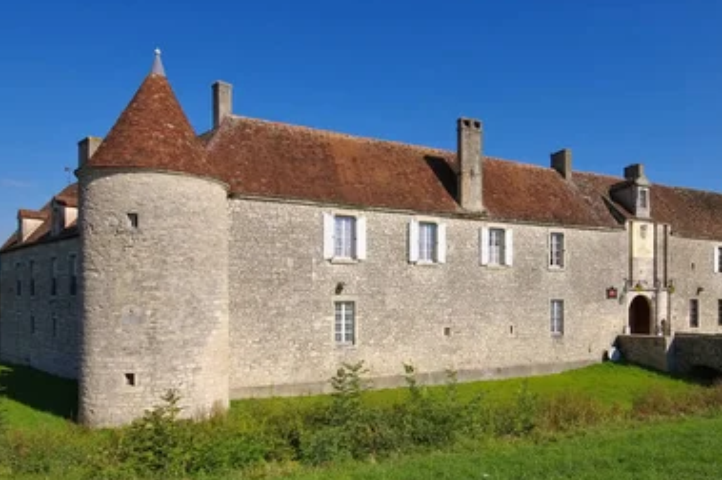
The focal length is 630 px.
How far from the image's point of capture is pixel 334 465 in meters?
8.56

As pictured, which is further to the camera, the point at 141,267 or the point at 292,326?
the point at 292,326

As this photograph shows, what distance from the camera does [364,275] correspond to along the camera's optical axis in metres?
18.4

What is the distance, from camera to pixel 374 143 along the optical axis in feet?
69.4

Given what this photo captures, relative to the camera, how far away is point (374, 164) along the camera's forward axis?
2022 cm

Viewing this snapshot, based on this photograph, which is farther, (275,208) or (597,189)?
(597,189)

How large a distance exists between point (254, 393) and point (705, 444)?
37.6 ft

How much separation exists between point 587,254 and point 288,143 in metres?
11.5

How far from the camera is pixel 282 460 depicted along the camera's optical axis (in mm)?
9501

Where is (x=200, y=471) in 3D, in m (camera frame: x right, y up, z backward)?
(-2.14, -3.13, -8.73)

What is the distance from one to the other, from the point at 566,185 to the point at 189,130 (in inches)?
585

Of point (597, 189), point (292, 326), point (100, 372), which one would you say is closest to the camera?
point (100, 372)

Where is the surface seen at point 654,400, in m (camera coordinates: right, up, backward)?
(6.33, -3.47, -12.89)

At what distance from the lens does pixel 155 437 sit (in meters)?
9.95

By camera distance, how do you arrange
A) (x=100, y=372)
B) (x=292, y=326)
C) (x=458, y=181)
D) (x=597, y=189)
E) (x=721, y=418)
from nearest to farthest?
(x=721, y=418)
(x=100, y=372)
(x=292, y=326)
(x=458, y=181)
(x=597, y=189)

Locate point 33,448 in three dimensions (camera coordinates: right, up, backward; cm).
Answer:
(-493, -318, -1013)

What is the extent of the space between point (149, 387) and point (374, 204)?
7.91m

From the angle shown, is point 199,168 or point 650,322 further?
point 650,322

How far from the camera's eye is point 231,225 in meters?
16.9

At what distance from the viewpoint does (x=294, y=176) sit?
18.3 meters

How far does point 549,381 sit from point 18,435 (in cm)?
1478

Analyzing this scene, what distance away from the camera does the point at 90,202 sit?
14.8 m

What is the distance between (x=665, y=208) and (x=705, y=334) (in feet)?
19.5
